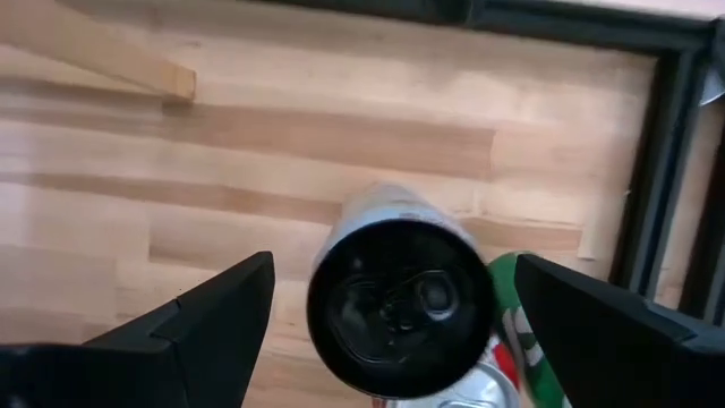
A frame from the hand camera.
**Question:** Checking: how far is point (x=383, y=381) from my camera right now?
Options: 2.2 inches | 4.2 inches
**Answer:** 4.2 inches

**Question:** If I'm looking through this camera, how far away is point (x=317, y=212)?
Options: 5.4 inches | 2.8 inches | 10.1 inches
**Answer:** 10.1 inches

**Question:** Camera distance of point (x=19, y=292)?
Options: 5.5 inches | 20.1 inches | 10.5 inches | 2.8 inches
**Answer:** 10.5 inches

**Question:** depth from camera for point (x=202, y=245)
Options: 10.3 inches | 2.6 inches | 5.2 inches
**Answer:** 10.3 inches

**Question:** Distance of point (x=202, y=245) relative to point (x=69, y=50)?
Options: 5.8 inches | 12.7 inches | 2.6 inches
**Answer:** 5.8 inches

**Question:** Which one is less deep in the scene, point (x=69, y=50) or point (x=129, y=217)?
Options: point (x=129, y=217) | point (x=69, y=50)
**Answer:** point (x=69, y=50)

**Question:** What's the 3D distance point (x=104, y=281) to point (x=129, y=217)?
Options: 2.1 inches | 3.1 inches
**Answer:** 2.1 inches

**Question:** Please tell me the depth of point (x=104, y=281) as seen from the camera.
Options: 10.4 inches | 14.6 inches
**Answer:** 10.4 inches

